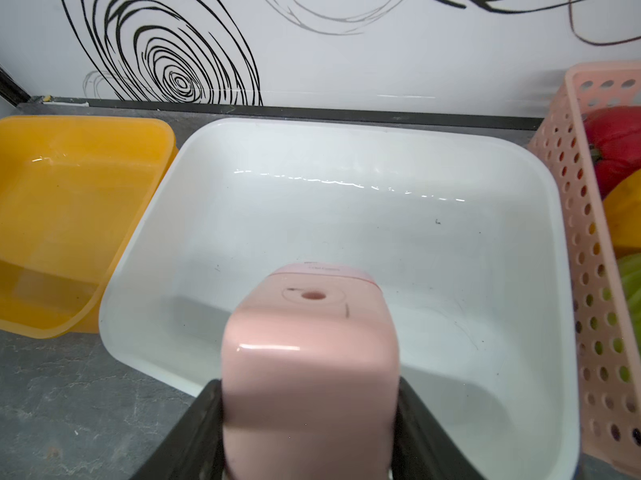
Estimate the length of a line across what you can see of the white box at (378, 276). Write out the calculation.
True size ≈ 35.6 cm
Opposite edges: (146, 210), (574, 332)
Size in the image = √((574 - 146)² + (332 - 210)²) = 445 px
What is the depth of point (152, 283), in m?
0.281
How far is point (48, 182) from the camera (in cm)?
42.6
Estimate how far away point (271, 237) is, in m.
0.312
